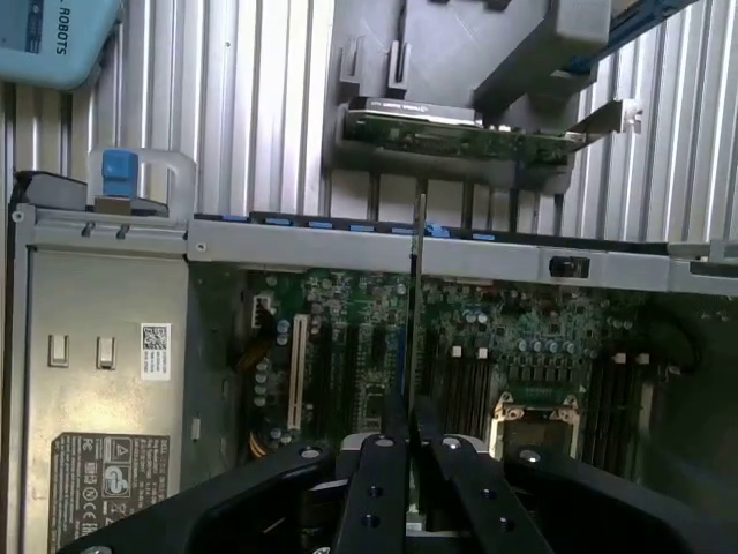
The estimated depth of the spot at <578, 388> from the camera is 0.376 m.
Along the camera's viewing axis, the spot at <171, 55> is 0.347 m out.
Out of the spot at <189, 441> and the spot at <168, 65>, the one further from the camera is the spot at <168, 65>.
From the viewpoint of this photo, the spot at <516, 226> is 0.384 m away.
Looking through the camera, the spot at <698, 282> is about 0.235 m away.
The spot at <649, 267> is at a depth of 0.215 m.
